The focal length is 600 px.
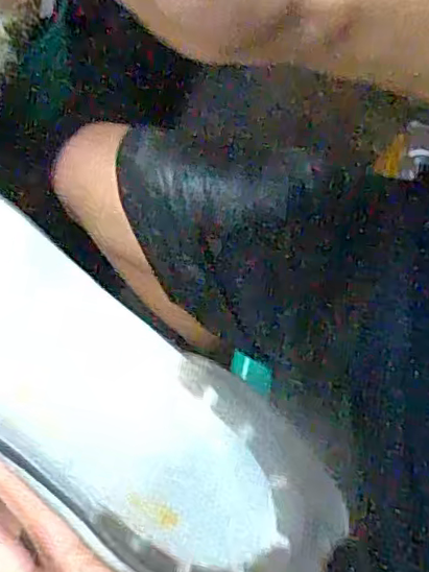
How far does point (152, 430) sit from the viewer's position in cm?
26.6

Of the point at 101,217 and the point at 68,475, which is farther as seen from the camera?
the point at 101,217

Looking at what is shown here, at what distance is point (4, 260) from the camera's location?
0.262m

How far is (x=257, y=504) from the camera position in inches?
10.52

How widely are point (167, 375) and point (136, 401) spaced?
0.058 feet

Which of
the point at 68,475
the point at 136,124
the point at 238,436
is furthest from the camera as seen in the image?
the point at 136,124

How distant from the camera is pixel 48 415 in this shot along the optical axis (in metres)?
0.252

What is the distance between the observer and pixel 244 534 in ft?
0.859

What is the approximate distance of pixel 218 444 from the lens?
27.1 centimetres

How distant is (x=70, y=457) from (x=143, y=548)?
0.045 m

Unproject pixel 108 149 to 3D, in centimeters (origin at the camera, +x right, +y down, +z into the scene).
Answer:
(-9.8, -12.6, 53.3)

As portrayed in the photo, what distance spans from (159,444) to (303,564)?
0.239 ft

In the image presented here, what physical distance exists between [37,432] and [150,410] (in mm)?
49

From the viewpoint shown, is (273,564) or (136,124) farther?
(136,124)

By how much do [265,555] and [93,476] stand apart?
0.076 metres

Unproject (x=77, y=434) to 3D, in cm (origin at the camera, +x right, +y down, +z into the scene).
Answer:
(-5.8, 6.2, 25.4)

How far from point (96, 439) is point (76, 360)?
34 mm

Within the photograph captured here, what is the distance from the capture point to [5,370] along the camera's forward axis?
251 millimetres

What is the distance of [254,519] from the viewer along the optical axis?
0.265 m

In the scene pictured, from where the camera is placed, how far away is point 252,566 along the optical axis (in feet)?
0.848

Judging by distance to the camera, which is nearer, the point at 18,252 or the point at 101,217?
the point at 18,252

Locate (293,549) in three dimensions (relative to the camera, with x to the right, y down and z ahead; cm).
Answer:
(3.0, 10.5, 26.3)

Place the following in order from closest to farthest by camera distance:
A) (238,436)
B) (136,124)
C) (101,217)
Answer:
(238,436) → (136,124) → (101,217)
